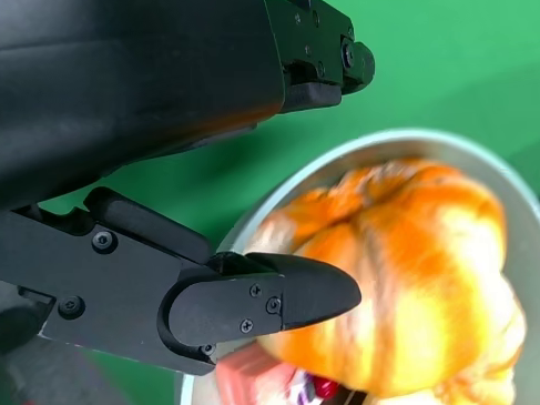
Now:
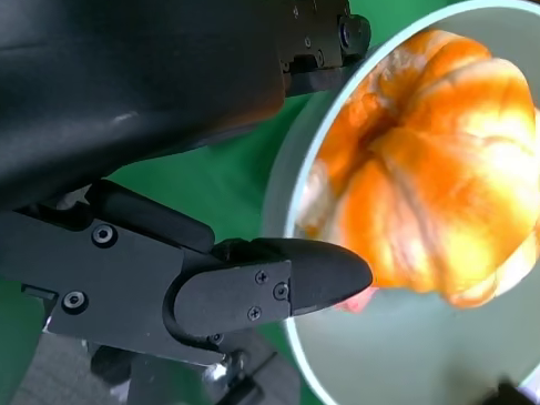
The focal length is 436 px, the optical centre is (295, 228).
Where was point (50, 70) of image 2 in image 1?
on the gripper
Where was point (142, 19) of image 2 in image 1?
on the gripper
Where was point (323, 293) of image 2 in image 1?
on the gripper
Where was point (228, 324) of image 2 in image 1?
on the gripper
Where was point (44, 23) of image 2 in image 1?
on the gripper
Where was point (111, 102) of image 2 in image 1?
on the gripper
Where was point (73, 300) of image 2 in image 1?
on the gripper
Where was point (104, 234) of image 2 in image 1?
on the gripper
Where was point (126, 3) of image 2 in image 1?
on the gripper
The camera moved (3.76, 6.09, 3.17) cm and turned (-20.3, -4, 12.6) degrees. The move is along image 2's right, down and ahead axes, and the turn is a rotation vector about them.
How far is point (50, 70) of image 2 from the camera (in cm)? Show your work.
Match in image 1: it moves with the camera, so can't triangulate
Estimated depth ~ 6.6 cm
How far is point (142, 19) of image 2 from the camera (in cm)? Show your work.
Match in image 1: it moves with the camera, so can't triangulate
Estimated depth ~ 7.4 cm
